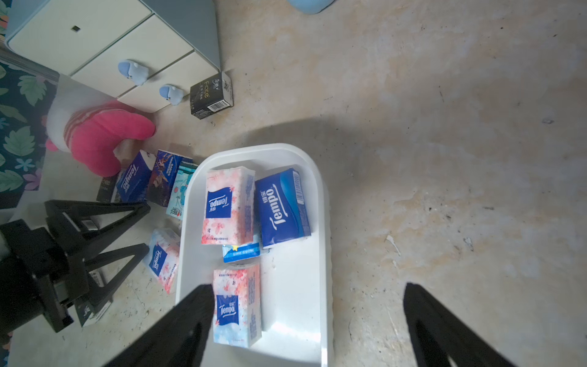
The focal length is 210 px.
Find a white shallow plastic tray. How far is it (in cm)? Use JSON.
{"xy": [296, 279], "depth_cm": 23.8}
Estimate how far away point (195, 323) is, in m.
0.08
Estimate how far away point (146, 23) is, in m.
0.24
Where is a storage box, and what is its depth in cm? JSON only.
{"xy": [211, 93], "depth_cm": 30.3}
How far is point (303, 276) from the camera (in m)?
0.24
